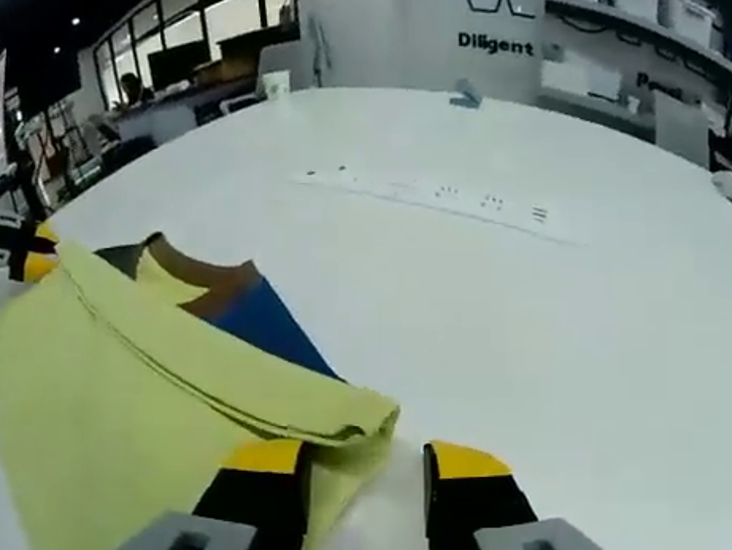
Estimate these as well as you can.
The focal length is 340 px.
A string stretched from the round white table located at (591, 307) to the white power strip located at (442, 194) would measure sixteen centimetres.
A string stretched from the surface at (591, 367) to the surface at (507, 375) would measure five centimetres.
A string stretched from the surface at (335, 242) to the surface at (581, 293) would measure eighteen centimetres.
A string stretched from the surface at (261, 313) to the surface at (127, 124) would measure two hundred eighty-seven centimetres.
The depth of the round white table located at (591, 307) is eighteen centimetres.
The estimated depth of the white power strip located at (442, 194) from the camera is twenty-nine centimetres.
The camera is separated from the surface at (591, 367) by fourteen centimetres.
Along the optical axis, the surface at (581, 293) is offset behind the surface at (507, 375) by four centimetres.
